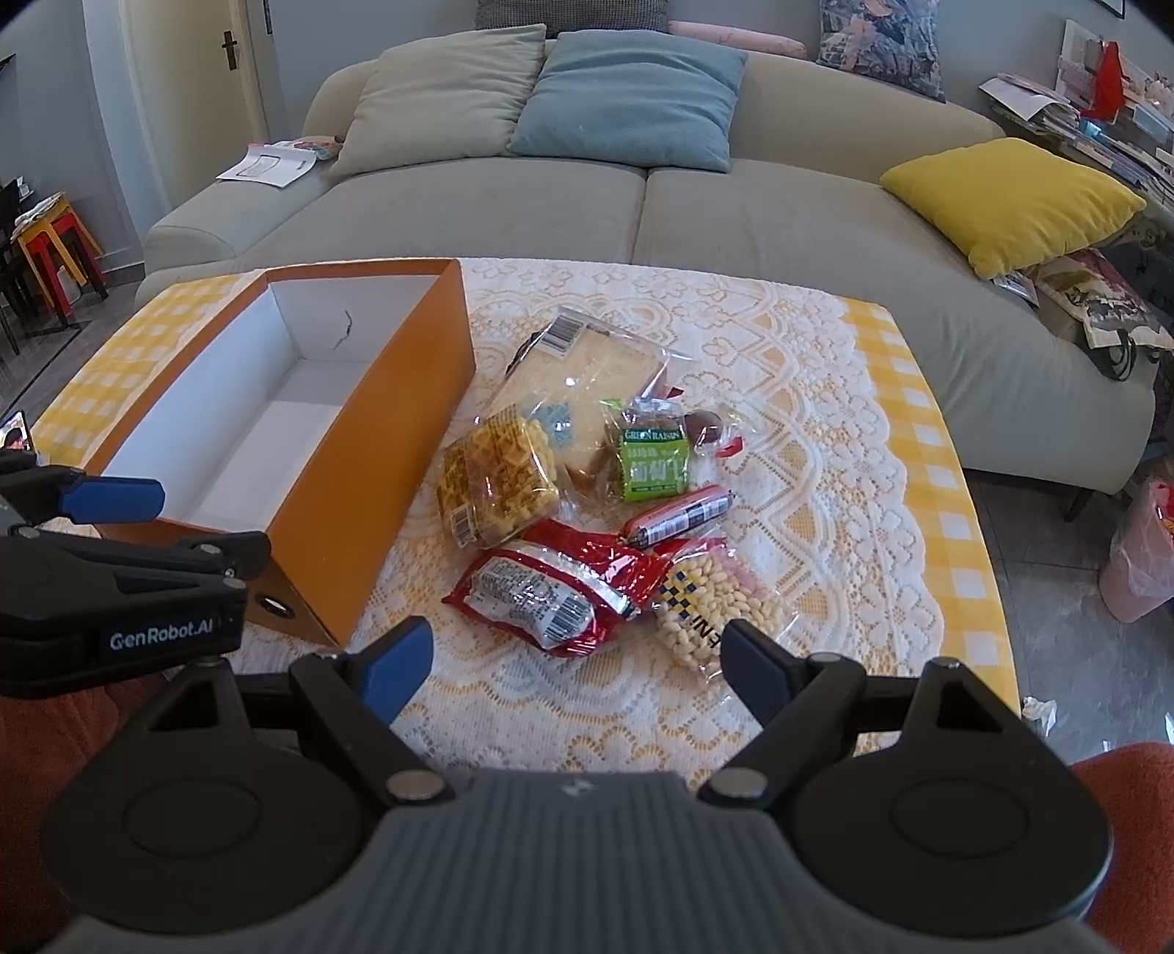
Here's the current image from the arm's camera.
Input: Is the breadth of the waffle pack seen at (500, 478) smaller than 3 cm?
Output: no
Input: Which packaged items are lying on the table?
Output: There is a pack of waffle-like snacks, a pack of what looks like sliced bread, a green-labelled raisin pack, a red wrapped stick, a shiny red bag and a clear bag of pale nuts or beans.
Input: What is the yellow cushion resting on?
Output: The yellow cushion is resting on the right end of the sofa.
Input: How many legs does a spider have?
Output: A spider has eight legs.
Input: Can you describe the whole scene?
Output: A robot gripper reaches toward a table in a living room, where several packaged foods lie beside an open box. Behind the table is a pale sofa with cushions, and there is some clutter at the right side of the room.
